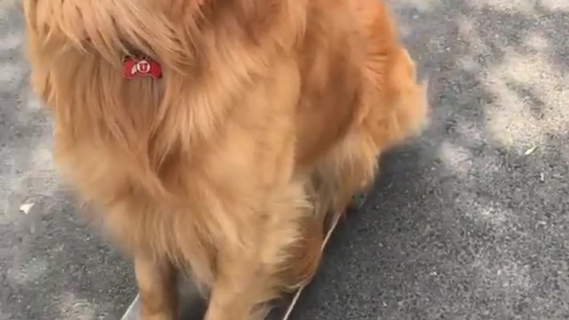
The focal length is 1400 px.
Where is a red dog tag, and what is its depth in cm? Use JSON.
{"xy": [140, 68], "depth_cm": 130.8}
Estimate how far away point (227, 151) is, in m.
1.36
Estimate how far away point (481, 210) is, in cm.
172.3
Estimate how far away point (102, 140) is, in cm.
136.1
